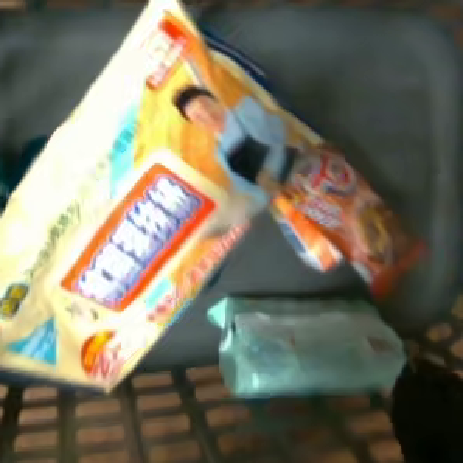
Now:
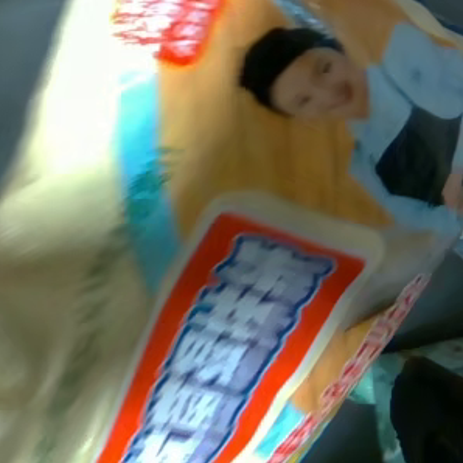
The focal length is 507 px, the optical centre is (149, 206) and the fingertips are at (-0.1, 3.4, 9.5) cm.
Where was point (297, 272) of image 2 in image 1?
[183, 202]
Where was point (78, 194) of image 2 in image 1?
[94, 132]
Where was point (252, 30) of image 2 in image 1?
[182, 82]
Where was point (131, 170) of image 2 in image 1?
[121, 127]
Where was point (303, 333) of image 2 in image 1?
[180, 237]
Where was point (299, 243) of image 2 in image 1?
[187, 186]
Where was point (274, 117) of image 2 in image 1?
[184, 120]
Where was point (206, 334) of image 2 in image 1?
[132, 224]
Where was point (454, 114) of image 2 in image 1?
[267, 143]
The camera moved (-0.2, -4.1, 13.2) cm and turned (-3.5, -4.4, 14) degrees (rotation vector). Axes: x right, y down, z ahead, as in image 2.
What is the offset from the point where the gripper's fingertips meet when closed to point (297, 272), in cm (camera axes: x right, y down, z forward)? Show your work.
Same point in image 1: (183, 202)
Lens distortion: small
Without the rotation = (183, 202) rotated by (3.5, 4.4, -14) degrees = (216, 158)
Disparity in y = 158 - 272 = -114 px
Pixels from centre = 158 - 206 = -48 px
Depth = (focal length · move down - pixels from centre · move ahead) / disparity = (507 · (-4.1) - (-48) · 13.2) / (-114) = (-2078.7 - (-633.6)) / (-114) = -1445.1 / (-114) = 12.7 cm
Right of the camera = (x - centre x) · depth / focal length = (297 - 149) · 12.7 / 507 = 3.7 cm
Down from the camera = (y - centre y) · depth / focal length = (272 - 206) · 12.7 / 507 = 1.7 cm
Offset = (right, down, depth) - fingertips = (3.7, 1.7, 12.7) - (-0.1, 3.4, 9.5) = (3.8, -1.7, 3.2) cm
Between the fingers? no
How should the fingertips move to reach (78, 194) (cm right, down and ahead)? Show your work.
Same point in image 1: (94, 132)
Lens distortion: small
Without the rotation = (94, 132) rotated by (3.5, 4.4, -14) degrees = (112, 112)
Disparity in y = 112 - 194 = -82 px
Pixels from centre = 112 - 206 = -94 px
Depth = (focal length · move down - pixels from centre · move ahead) / disparity = (507 · (-4.1) - (-94) · 13.2) / (-82) = (-2078.7 - (-1240.8)) / (-82) = -837.9 / (-82) = 10.2 cm
Right of the camera = (x - centre x) · depth / focal length = (78 - 149) · 10.2 / 507 = -1.4 cm
Down from the camera = (y - centre y) · depth / focal length = (194 - 206) · 10.2 / 507 = -0.2 cm
Offset = (right, down, depth) - fingertips = (-1.4, -0.2, 10.2) - (-0.1, 3.4, 9.5) = (-1.3, -3.6, 0.7) cm
Between the fingers? no
